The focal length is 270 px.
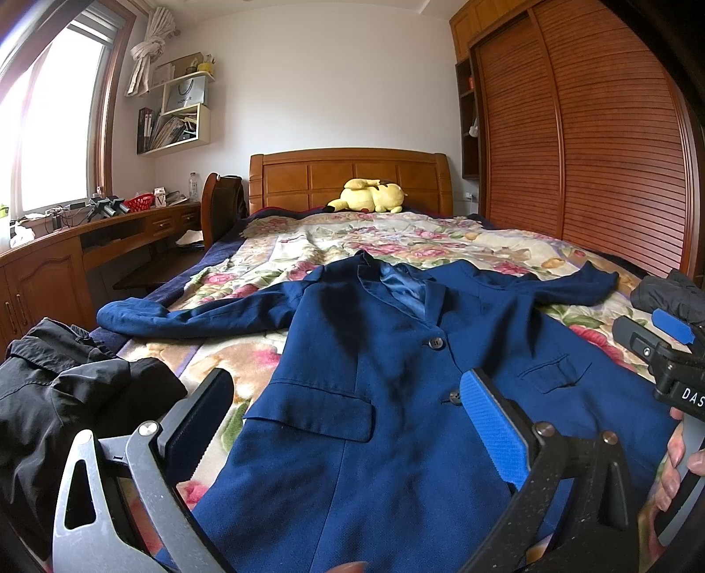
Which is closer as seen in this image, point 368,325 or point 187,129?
point 368,325

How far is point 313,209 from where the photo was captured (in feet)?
5.156

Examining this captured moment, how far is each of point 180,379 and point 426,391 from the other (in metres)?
0.294

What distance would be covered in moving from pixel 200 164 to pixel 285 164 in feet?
2.166

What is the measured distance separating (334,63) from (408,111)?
26.52 inches

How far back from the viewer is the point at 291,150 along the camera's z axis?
5.537 ft

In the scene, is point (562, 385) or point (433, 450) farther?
point (562, 385)

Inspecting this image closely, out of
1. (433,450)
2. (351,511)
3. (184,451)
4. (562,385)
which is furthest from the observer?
(562,385)

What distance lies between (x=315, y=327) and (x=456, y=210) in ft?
6.430

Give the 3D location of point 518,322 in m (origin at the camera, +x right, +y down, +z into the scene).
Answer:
(0.260, 0.039, 0.347)

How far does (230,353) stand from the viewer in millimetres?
347

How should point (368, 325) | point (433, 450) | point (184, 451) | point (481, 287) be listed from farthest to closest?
point (481, 287) > point (368, 325) > point (433, 450) > point (184, 451)

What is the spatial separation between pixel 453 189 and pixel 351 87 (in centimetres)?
109.1

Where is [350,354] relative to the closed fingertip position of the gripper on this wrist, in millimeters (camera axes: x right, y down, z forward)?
(5, 29, 164)

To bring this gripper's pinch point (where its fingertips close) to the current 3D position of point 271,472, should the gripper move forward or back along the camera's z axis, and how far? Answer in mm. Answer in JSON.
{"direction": "forward", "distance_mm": 36}

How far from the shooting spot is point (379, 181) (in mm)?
1555

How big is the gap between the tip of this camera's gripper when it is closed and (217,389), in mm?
62

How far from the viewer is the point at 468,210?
1913 millimetres

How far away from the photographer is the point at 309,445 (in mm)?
198

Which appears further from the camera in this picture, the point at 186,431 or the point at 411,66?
the point at 411,66

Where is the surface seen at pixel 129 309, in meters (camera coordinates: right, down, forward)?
(-0.401, 0.024, 0.388)

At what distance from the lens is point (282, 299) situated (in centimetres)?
42.7

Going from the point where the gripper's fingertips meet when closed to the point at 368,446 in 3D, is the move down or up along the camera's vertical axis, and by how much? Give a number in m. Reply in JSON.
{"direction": "down", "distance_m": 0.088}

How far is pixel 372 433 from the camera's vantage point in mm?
211

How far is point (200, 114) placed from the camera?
1346mm

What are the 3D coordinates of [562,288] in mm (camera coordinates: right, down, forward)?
(462, -18, 444)

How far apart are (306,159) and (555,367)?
1.821 metres
